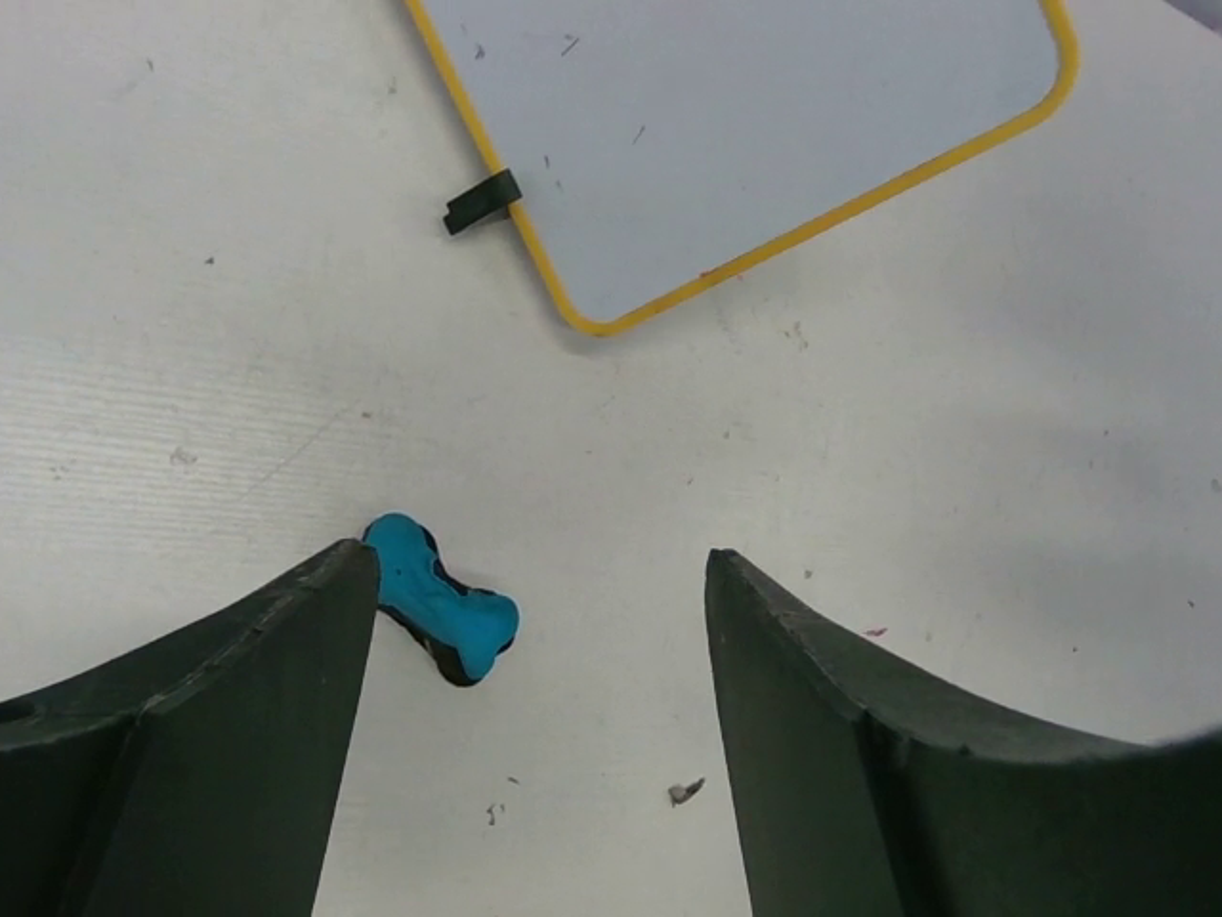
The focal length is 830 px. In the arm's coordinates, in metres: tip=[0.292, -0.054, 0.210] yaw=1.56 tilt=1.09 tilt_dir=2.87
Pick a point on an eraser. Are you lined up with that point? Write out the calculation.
Eraser: pixel (442, 602)
Where the gripper would land if lowered vertically: (328, 576)
Gap right in the picture ≈ 0.038 m
Gap up in the picture ≈ -0.010 m
Picture right, in the arm's axes = (cos(yaw), sin(yaw)) = (cos(1.56), sin(1.56)) = (0.011, 1.000)
Picture up, in the arm's axes = (-sin(yaw), cos(yaw)) = (-1.000, 0.011)
Move = gap right × picture right + gap up × picture up = 0.038 × (0.011, 1.000) + (-0.010) × (-1.000, 0.011) = (0.010, 0.038) m
Goal = tip + move = (0.292, -0.054) + (0.010, 0.038) = (0.302, -0.016) m
Length of the move = √(0.010² + 0.038²) = 0.039 m
Lined up (within 0.02 m)? 0.039 ≥ 0.02, so no
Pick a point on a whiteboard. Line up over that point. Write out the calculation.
Whiteboard: pixel (753, 134)
Where the gripper would land if lowered vertically: (328, 576)
Gap right in the picture ≈ 0.134 m
Gap up in the picture ≈ 0.169 m
Picture right, in the arm's axes = (cos(yaw), sin(yaw)) = (cos(1.56), sin(1.56)) = (0.011, 1.000)
Picture up, in the arm's axes = (-sin(yaw), cos(yaw)) = (-1.000, 0.011)
Move = gap right × picture right + gap up × picture up = 0.134 × (0.011, 1.000) + 0.169 × (-1.000, 0.011) = (-0.168, 0.136) m
Goal = tip + move = (0.292, -0.054) + (-0.168, 0.136) = (0.124, 0.082) m
Length of the move = √((-0.168)² + 0.136²) = 0.216 m
Lined up already (within 0.02 m)? 0.216 ≥ 0.02, so no
